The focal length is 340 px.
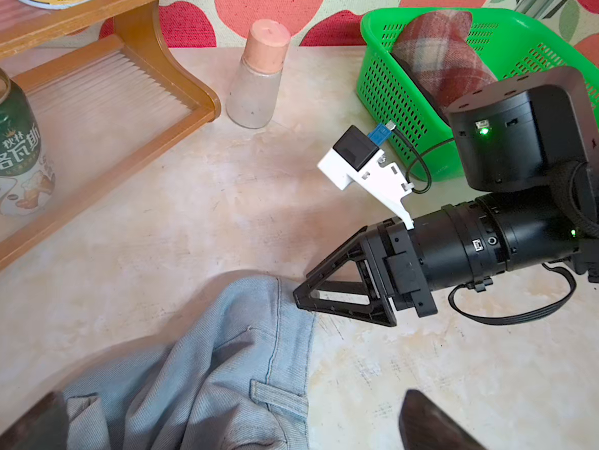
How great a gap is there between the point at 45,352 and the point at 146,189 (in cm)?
17.4

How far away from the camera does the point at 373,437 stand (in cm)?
31.6

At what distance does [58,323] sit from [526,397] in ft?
1.466

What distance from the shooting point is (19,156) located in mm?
225

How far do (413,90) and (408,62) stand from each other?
0.146 metres

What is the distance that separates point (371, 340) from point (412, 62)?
396mm

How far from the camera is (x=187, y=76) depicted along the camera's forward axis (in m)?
0.409

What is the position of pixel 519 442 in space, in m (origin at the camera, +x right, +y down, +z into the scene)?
(0.194, 0.185, 0.364)

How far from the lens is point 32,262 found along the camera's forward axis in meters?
0.276

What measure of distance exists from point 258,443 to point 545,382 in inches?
12.67

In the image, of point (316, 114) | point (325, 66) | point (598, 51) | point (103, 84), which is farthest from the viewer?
point (598, 51)

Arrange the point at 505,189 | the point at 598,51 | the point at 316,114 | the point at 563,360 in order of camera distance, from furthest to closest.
the point at 598,51, the point at 316,114, the point at 563,360, the point at 505,189

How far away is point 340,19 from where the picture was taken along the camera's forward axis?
608 mm

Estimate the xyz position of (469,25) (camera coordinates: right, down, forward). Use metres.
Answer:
(0.253, -0.288, 0.574)

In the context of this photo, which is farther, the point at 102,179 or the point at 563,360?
the point at 563,360

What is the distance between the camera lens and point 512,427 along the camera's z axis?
0.370 metres

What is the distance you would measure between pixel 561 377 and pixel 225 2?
603mm

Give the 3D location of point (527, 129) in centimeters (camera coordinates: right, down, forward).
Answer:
(12.5, -5.1, 22.0)

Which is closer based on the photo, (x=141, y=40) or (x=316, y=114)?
(x=141, y=40)

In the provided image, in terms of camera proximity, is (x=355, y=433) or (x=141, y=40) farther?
(x=141, y=40)

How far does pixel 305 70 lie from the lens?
0.558 metres

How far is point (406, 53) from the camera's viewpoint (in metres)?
0.551

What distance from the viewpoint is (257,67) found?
0.385 m
